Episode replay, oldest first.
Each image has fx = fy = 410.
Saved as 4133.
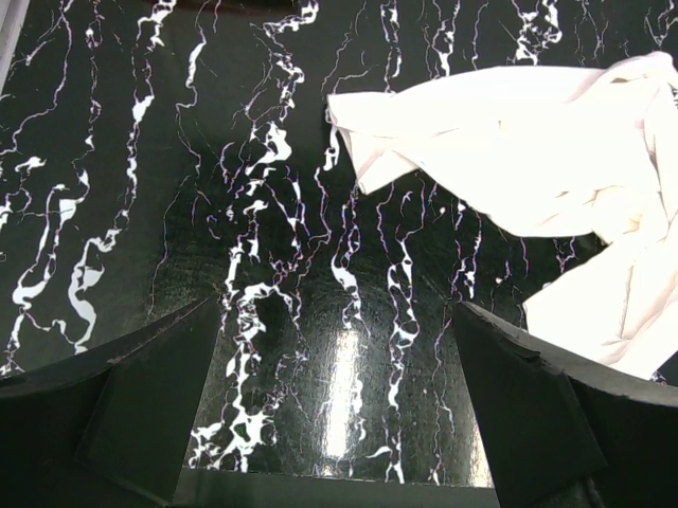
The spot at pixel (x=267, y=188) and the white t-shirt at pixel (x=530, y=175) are 26.6 centimetres apart.
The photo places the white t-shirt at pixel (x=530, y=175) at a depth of 42.1 centimetres.
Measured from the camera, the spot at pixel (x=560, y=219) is 42.8 centimetres away.
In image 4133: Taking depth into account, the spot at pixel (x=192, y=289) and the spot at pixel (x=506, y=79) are 39.2 centimetres apart.
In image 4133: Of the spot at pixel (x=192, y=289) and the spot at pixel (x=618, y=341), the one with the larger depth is the spot at pixel (x=618, y=341).
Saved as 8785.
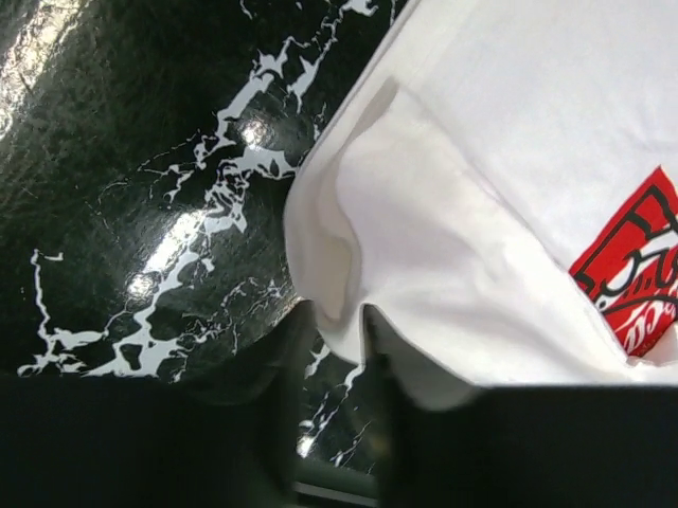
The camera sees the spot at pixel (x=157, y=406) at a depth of 3.2 centimetres.
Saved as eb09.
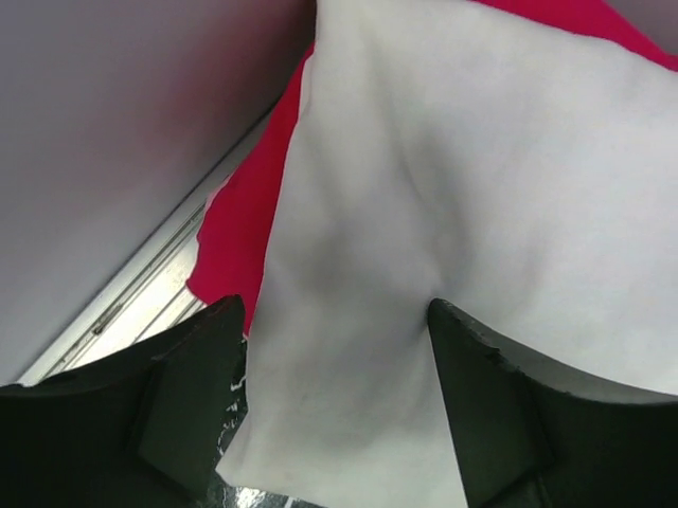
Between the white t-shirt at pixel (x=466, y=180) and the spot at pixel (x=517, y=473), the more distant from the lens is the white t-shirt at pixel (x=466, y=180).
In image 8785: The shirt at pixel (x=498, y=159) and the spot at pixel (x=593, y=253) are 13.5 centimetres apart.
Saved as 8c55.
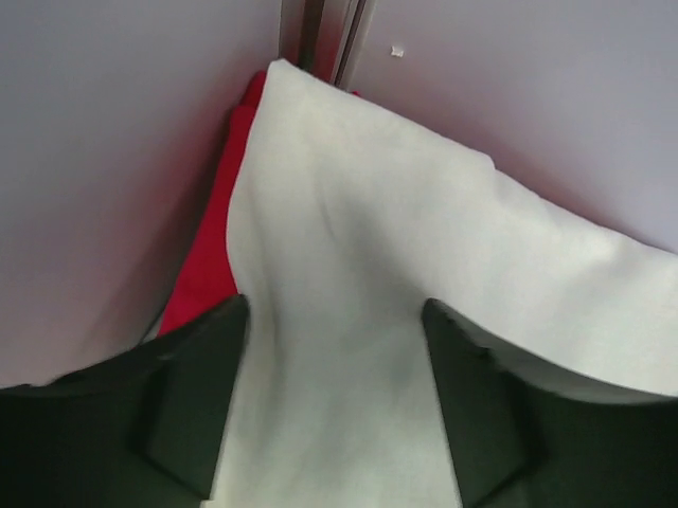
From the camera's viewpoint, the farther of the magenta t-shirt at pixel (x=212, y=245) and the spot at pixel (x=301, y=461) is the magenta t-shirt at pixel (x=212, y=245).
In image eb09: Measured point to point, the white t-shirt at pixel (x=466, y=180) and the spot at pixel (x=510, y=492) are 9.6 centimetres apart.
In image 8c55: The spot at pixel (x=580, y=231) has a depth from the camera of 18.0 centimetres.
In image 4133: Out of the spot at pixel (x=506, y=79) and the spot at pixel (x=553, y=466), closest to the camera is the spot at pixel (x=553, y=466).
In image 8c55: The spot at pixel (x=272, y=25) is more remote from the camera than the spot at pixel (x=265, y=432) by 3.1 centimetres.
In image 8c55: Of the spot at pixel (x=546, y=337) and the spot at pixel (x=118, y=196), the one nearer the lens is the spot at pixel (x=118, y=196).
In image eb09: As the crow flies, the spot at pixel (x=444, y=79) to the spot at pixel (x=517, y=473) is 11.9 centimetres.
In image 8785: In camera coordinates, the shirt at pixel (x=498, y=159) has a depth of 23.4 centimetres.
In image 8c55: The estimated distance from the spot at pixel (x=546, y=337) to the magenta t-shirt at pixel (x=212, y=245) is 15.2 centimetres.
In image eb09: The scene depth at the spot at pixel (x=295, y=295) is 15.0 centimetres.
